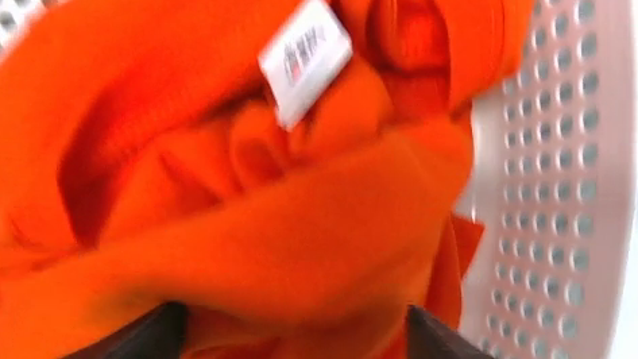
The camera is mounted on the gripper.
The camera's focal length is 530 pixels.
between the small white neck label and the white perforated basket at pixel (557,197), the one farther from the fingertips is the white perforated basket.
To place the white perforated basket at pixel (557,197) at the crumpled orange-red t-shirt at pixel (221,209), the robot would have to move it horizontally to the left in the image.
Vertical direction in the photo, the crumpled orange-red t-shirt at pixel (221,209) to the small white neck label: up.
